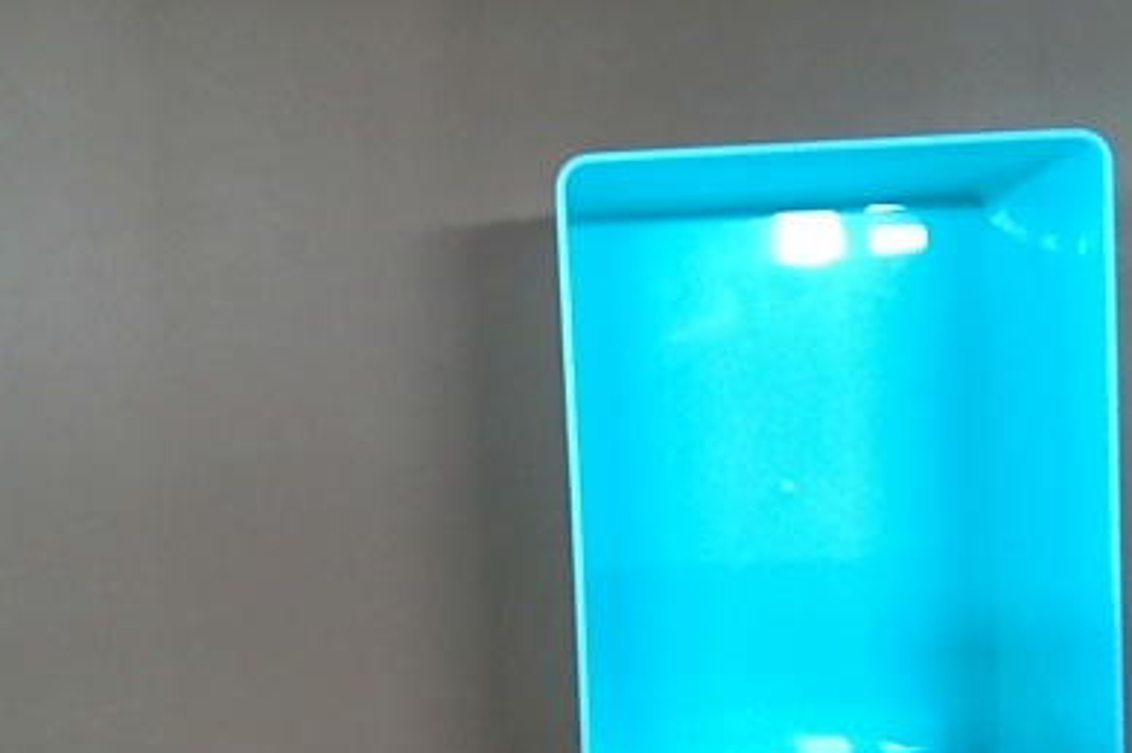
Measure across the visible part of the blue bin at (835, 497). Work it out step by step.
Actual size ≈ 24.8 cm
Opposite edges: (576, 513), (1115, 490)
Size in pixels = sqrt((1115 - 576)^2 + (513 - 490)^2) = 539 px
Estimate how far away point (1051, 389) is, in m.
0.531
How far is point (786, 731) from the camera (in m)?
0.598
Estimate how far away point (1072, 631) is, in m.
0.524
